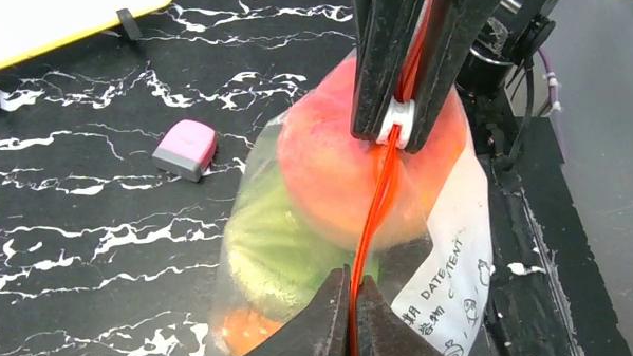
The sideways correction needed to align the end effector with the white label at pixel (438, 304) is one inch right.
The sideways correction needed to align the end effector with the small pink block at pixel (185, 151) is six inches left.
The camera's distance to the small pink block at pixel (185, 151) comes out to sixteen inches.
